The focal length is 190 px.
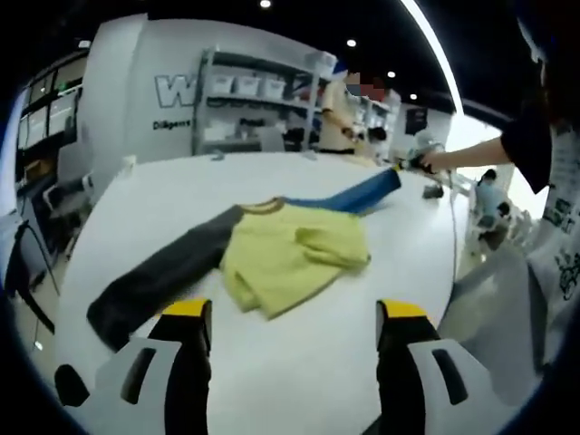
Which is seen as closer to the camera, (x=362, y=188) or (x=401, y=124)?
(x=362, y=188)

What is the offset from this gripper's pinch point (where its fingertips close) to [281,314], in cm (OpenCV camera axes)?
(-1.4, 7.5, 10.2)

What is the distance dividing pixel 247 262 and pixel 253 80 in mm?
2355

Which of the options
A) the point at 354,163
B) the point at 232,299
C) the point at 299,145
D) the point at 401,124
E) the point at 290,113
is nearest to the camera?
the point at 232,299

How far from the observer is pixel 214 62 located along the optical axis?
1772 millimetres

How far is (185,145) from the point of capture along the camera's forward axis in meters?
2.208

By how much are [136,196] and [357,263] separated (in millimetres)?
627

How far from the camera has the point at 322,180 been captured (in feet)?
2.563

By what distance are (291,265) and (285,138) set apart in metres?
2.621

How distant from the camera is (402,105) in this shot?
422.9cm

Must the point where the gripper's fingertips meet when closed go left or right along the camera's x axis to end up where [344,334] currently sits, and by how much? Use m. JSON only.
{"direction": "right", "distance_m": 0.066}

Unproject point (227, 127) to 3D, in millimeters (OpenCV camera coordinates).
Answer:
(-847, -1147, 2183)

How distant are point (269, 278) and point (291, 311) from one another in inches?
2.45

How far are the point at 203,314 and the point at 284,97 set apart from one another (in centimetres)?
335.2

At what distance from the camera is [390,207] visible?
638 mm

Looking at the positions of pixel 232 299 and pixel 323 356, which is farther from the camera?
pixel 232 299

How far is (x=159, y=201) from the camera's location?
43.8 centimetres

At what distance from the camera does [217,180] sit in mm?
631

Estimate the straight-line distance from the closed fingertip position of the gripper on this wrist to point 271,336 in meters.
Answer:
0.116

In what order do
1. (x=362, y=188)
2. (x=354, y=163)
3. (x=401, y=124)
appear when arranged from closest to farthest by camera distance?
(x=362, y=188) → (x=354, y=163) → (x=401, y=124)

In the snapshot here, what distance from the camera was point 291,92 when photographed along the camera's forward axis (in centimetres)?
278.3

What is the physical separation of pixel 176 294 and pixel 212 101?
274.8 centimetres

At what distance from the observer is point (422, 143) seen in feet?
1.533

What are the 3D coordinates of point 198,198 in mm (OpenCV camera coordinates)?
(-265, -53, 491)

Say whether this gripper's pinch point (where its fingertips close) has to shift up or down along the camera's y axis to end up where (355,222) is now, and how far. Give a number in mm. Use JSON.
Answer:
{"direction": "up", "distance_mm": 37}

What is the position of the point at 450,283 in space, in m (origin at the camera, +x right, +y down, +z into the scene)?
(0.337, 0.142, 0.293)
